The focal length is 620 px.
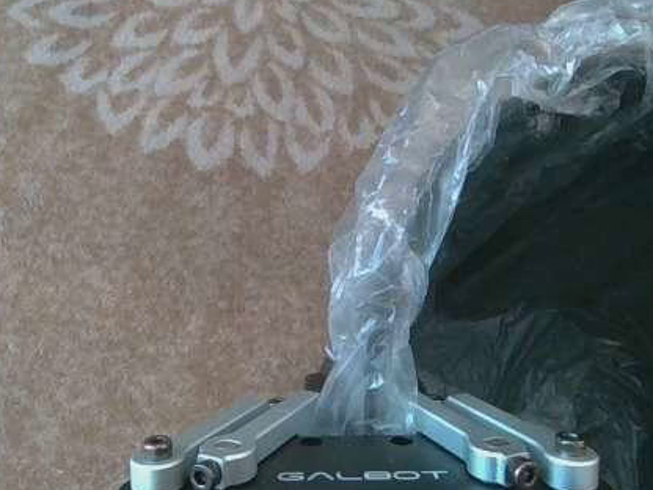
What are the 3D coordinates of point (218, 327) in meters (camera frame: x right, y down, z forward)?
(-0.082, 0.062, 0.468)

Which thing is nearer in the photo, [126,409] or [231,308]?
[126,409]

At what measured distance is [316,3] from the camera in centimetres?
61.3

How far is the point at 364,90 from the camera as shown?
579 millimetres

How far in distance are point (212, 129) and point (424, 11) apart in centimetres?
25.9

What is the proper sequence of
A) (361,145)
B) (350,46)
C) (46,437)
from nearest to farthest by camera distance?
(46,437) < (361,145) < (350,46)

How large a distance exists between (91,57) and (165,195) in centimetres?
15.7

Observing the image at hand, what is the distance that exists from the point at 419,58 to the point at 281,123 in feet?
0.527

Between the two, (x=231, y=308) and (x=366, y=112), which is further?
(x=366, y=112)

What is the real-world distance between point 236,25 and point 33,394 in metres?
0.372

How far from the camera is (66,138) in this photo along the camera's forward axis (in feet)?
1.678

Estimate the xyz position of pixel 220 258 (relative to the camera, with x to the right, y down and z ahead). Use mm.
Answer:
(-84, 11, 490)

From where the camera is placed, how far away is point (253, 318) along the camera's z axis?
0.475m

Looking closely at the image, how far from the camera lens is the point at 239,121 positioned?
54.4cm

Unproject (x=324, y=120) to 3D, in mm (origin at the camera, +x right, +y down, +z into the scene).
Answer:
(-2, -113, 559)

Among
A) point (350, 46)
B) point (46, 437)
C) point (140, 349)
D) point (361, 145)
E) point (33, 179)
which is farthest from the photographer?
point (350, 46)

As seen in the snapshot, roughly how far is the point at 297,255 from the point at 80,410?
19.7 centimetres

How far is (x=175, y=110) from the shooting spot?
53.9cm

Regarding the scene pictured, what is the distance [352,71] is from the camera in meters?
0.586

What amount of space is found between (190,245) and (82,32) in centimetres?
23.7

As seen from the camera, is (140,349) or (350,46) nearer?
(140,349)

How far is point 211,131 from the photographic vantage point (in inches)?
21.10

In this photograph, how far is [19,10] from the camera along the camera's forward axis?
556 mm
